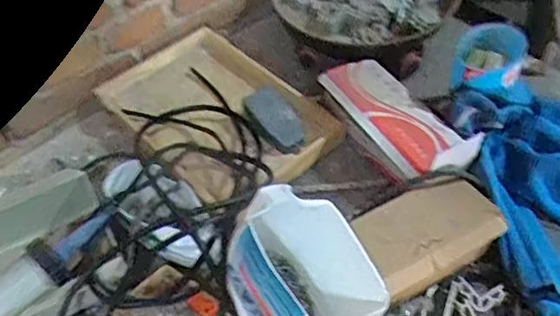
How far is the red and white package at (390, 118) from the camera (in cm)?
85.8
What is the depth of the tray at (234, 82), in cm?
94.3
